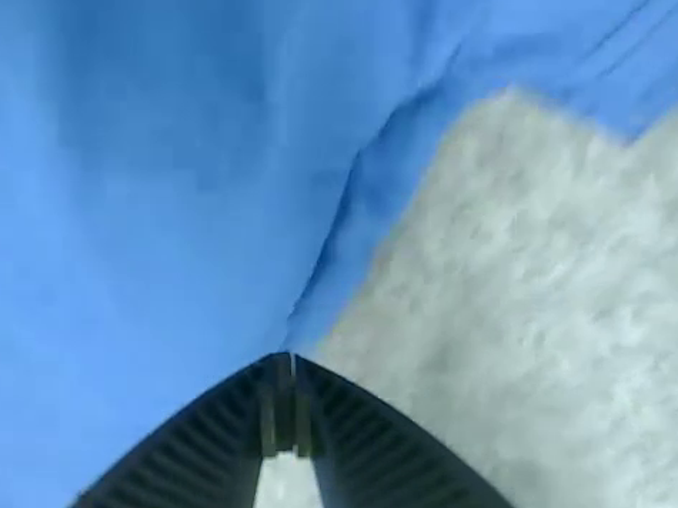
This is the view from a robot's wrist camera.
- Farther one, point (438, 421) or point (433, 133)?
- Point (438, 421) is the more distant one.
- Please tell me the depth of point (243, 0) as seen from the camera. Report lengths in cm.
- Roughly 13.4cm from the viewpoint.
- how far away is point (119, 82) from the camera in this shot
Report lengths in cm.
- Roughly 14.2cm.
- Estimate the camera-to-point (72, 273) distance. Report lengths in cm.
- It's 16.7cm away.
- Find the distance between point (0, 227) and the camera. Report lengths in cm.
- Maybe 16.0cm.
